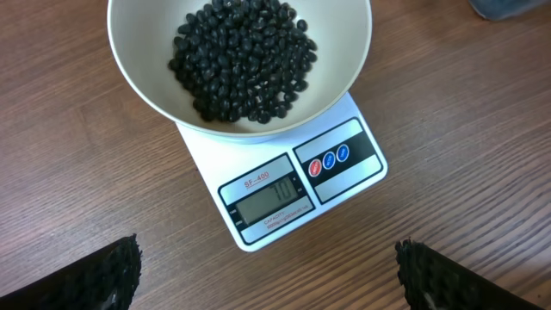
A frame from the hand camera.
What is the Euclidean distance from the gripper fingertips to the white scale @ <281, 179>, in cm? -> 14.8 cm.
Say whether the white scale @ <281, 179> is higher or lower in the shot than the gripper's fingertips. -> Higher.
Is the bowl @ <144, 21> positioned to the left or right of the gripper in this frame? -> Left.
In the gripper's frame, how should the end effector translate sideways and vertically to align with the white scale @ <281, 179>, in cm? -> Right by 0.5 cm / down by 5.3 cm.
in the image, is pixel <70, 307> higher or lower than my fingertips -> Lower.
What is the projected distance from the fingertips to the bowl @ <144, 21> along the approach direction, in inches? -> 6.0 in.
